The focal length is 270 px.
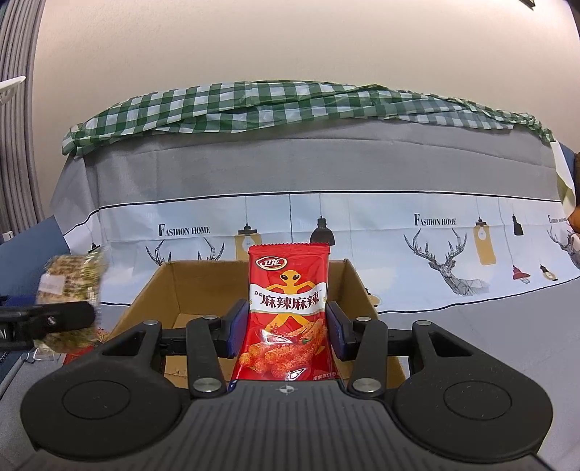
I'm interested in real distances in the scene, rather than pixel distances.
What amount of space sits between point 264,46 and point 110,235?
0.670 metres

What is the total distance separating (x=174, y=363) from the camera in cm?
31.6

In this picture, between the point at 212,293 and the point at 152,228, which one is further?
the point at 152,228

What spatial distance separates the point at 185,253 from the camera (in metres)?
0.606

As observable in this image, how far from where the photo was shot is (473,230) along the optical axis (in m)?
0.603

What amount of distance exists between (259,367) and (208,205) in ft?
1.743

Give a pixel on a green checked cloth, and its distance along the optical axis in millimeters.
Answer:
[290,105], 572 millimeters

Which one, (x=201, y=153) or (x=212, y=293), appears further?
(x=201, y=153)

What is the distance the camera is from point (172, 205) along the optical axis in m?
0.595

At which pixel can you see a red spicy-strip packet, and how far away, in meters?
(288, 311), 0.141 meters

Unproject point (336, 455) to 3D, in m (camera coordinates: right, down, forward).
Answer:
(0.009, 0.038, 0.037)

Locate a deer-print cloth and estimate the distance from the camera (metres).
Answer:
(290,224), 0.608 metres

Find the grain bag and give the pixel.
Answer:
(69, 279)

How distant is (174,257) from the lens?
601 mm

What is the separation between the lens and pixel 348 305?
374 millimetres

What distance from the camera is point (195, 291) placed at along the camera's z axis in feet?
1.337

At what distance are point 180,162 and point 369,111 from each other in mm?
464

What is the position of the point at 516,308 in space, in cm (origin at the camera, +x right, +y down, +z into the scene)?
(50.5, 14.4, 42.7)

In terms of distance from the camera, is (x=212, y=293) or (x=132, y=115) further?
(x=132, y=115)

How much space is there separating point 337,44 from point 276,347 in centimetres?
83.3

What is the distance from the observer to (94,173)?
0.553 meters
